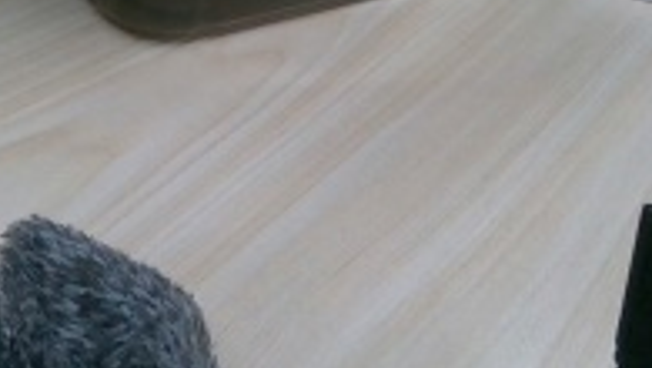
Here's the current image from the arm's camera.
Q1. Need the farther of pixel column 175, row 58 and pixel column 596, row 51 from the camera.
A1. pixel column 596, row 51

Q2. Compared with pixel column 319, row 51, is pixel column 28, row 332 closer to the camera? Return a boolean.
A2. True

Q3. Pixel column 449, row 249 and pixel column 75, row 255: which one is nearer to the camera?
A3. pixel column 75, row 255

